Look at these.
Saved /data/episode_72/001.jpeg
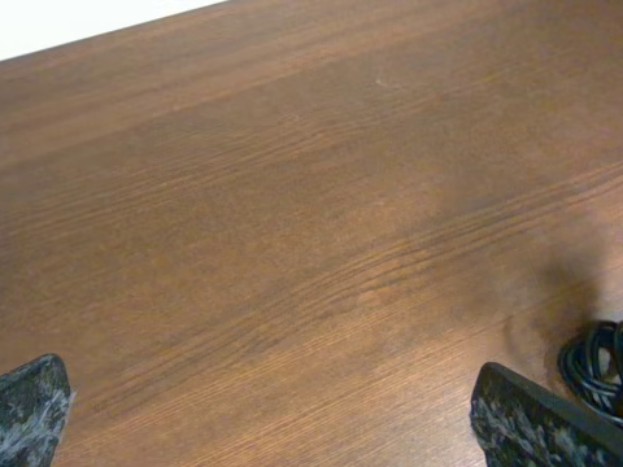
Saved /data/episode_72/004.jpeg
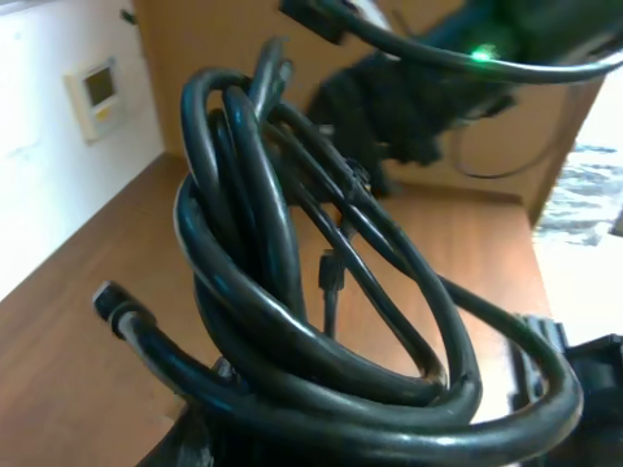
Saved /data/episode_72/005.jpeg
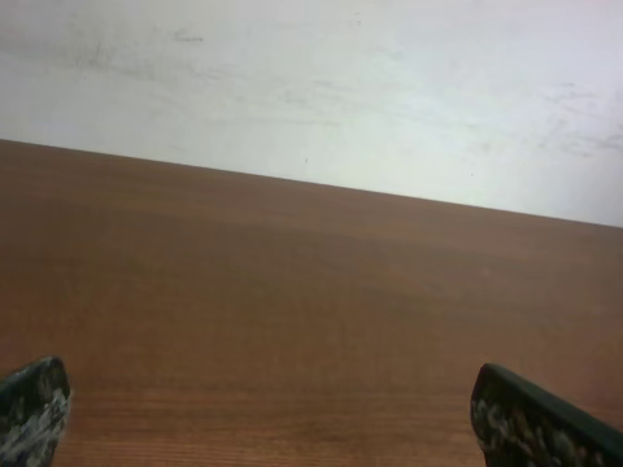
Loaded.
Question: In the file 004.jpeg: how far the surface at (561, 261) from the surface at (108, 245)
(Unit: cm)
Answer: 211.5

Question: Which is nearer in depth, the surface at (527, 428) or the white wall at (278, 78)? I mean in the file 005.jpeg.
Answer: surface at (527, 428)

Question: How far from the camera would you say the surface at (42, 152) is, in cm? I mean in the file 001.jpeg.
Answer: 41.6

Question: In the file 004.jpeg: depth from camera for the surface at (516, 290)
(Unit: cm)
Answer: 66.3

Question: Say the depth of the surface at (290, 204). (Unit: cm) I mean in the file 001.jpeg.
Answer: 42.4

